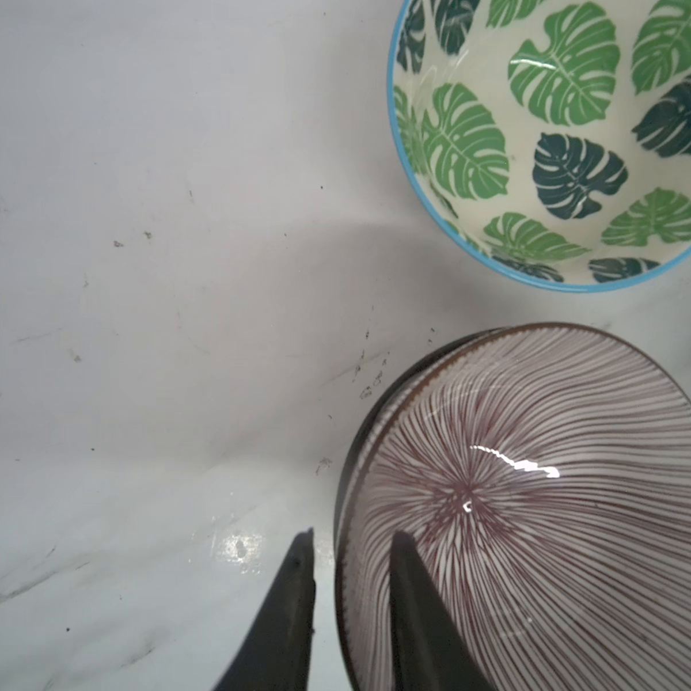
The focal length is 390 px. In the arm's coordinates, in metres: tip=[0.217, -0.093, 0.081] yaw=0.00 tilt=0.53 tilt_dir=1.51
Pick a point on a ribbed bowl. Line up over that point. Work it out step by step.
Ribbed bowl: pixel (553, 508)
Spot straight below the gripper: (350, 560)
Gap right in the image ≈ 0.076 m
Gap up in the image ≈ -0.005 m (measured parallel to the ground, though from here the point appears above the landing spot)
Image right, in the arm's axes = (cos(yaw), sin(yaw)) = (cos(0.00), sin(0.00)) = (1.000, 0.000)
Image up, in the arm's axes = (-sin(yaw), cos(yaw)) = (0.000, 1.000)
Move = gap right · image right + gap up · image up = 0.076 · (1.000, 0.000) + (-0.005) · (0.000, 1.000) = (0.076, -0.005) m
New position = tip + move = (0.217, -0.093) + (0.076, -0.005) = (0.293, -0.098) m
Length of the move = √(0.076² + (-0.005)²) = 0.076 m
Lined up before the move (within 0.02 m)? 0.076 ≥ 0.02, so no
